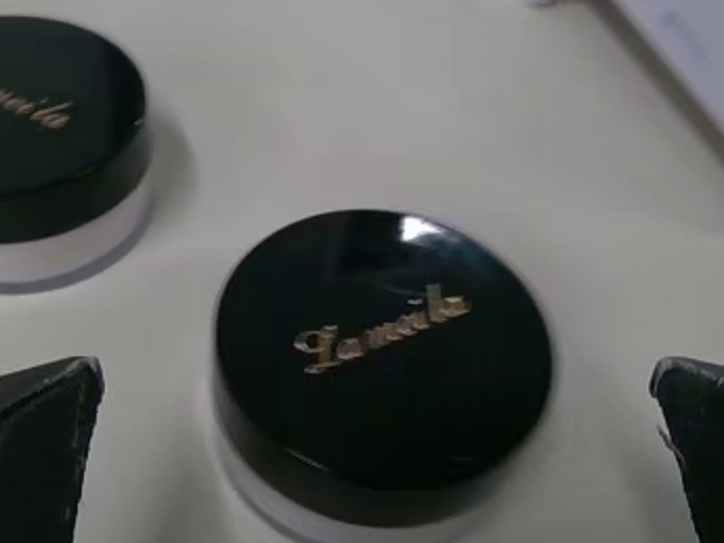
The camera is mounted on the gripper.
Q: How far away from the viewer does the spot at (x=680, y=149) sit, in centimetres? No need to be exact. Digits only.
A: 22
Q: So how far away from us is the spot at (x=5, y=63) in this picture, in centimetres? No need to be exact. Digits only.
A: 16
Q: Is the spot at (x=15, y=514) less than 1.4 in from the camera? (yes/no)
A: No
